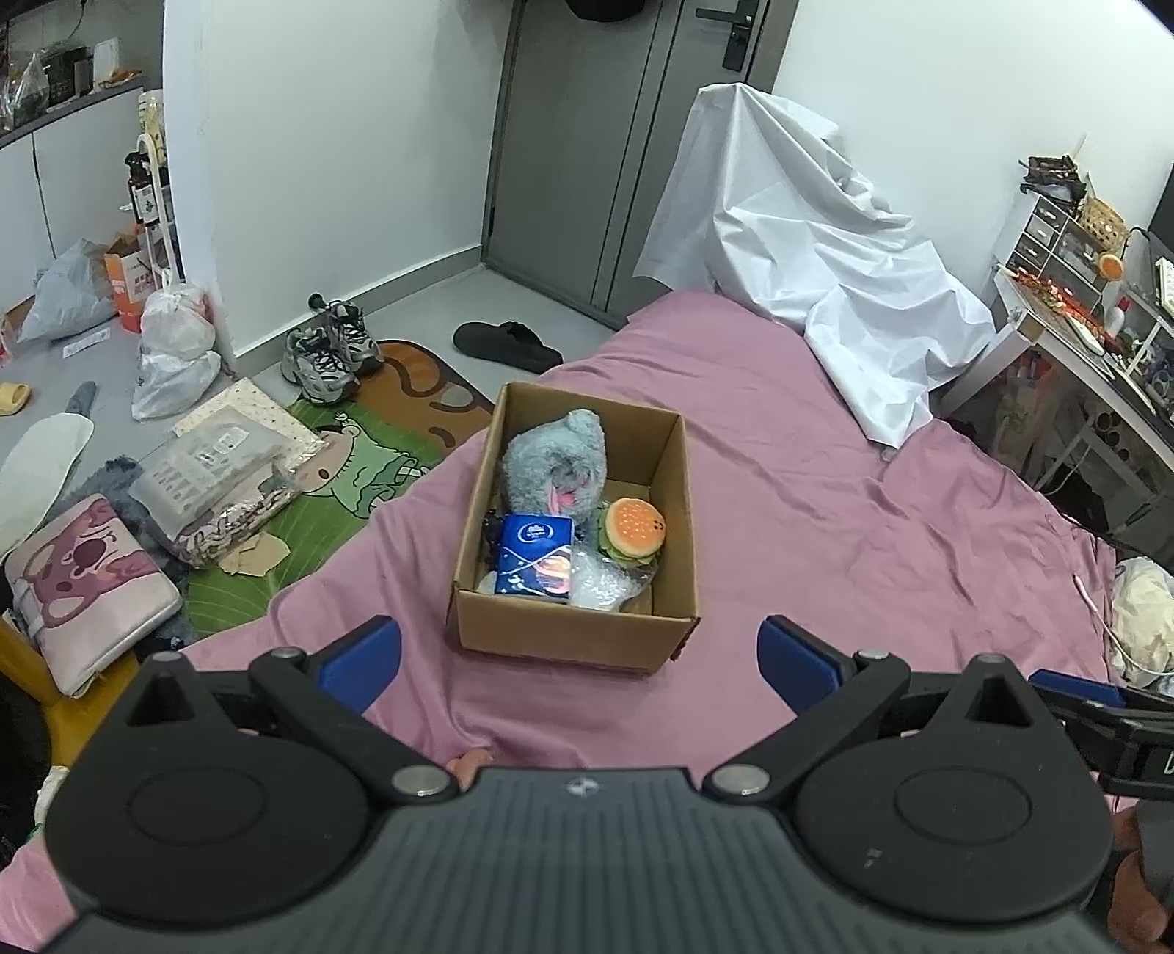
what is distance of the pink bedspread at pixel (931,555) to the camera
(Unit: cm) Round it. Roughly 51 centimeters.
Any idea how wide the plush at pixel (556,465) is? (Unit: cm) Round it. Roughly 8 centimeters.
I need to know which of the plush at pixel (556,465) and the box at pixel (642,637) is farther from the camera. The plush.
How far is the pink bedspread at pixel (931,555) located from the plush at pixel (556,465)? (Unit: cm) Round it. Roughly 42 centimeters.
